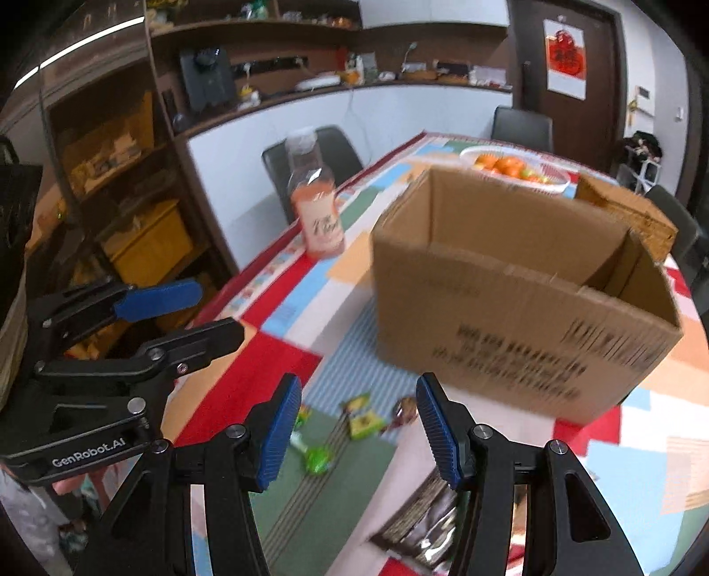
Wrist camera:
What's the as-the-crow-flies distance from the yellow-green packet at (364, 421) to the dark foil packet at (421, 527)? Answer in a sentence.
As the crow flies, the yellow-green packet at (364, 421) to the dark foil packet at (421, 527) is 10.6 centimetres.
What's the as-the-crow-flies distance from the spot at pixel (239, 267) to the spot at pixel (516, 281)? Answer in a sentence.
As the crow flies, the spot at pixel (239, 267) to the spot at pixel (516, 281) is 105.9 centimetres.
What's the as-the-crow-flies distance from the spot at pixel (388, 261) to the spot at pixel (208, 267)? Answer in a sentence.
As the crow flies, the spot at pixel (388, 261) to the spot at pixel (208, 267) is 115.2 centimetres.
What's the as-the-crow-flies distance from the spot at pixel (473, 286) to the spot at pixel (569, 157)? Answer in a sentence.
As the crow flies, the spot at pixel (473, 286) to the spot at pixel (569, 157) is 250.5 centimetres.
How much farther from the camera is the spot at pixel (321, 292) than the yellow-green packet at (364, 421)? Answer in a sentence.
The spot at pixel (321, 292) sits deeper in the scene than the yellow-green packet at (364, 421), by 14.1 centimetres.
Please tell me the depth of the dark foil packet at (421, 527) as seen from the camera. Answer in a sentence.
From the look of it, the dark foil packet at (421, 527) is 15.0 centimetres from the camera.
